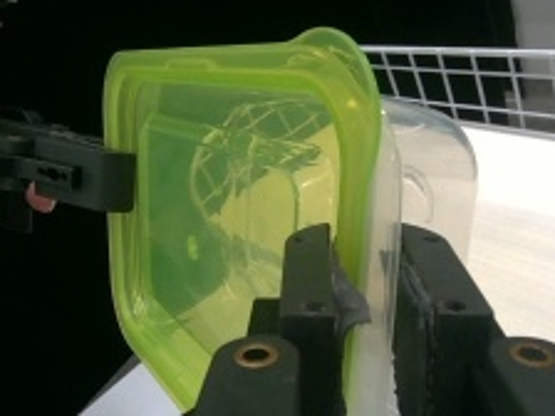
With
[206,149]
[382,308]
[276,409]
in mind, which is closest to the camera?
[276,409]

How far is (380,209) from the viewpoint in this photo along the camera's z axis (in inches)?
3.70

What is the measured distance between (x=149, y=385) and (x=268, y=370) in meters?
0.564

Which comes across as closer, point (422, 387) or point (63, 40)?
point (422, 387)

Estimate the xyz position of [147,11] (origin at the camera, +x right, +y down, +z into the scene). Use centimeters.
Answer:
(-25.0, -38.1, 108.7)

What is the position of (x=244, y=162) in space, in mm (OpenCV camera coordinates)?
(-10, -14, 172)

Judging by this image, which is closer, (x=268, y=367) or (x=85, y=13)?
(x=268, y=367)

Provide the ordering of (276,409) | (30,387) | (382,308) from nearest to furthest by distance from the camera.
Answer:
(276,409)
(382,308)
(30,387)

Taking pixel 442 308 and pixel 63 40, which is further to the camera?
pixel 63 40

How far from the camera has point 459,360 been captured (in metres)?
0.072

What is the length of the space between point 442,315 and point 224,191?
0.389ft

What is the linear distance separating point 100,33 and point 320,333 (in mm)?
1084

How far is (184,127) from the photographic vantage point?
19.6 cm

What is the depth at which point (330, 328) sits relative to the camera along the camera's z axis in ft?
0.241

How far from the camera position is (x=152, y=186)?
0.705 ft

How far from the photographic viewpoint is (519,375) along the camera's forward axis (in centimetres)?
6.0

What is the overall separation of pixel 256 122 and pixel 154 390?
0.480m

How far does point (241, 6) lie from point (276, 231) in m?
1.129

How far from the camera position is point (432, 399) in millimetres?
73

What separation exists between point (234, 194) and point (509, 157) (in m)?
0.210

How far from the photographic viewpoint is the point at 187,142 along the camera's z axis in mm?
195

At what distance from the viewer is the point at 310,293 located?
0.079 metres

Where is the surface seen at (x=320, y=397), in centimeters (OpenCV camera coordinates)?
(0.6, 2.7, 7.4)
